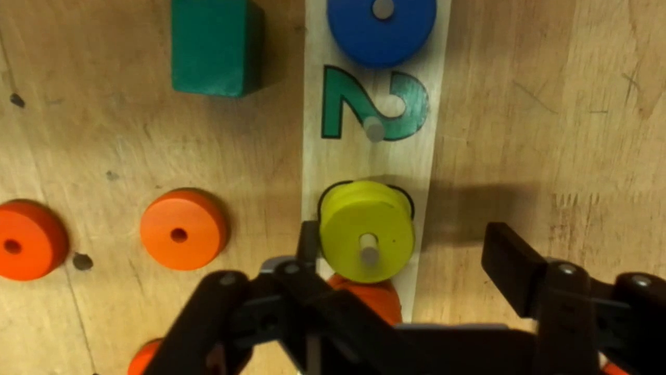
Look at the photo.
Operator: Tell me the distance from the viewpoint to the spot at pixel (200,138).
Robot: 0.16 m
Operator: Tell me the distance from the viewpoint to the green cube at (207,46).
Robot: 0.12 m
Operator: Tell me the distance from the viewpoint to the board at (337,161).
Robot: 0.17 m
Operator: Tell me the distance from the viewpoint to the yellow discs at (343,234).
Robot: 0.15 m
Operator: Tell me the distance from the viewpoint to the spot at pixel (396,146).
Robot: 0.16 m
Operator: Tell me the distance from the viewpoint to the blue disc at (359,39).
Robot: 0.13 m
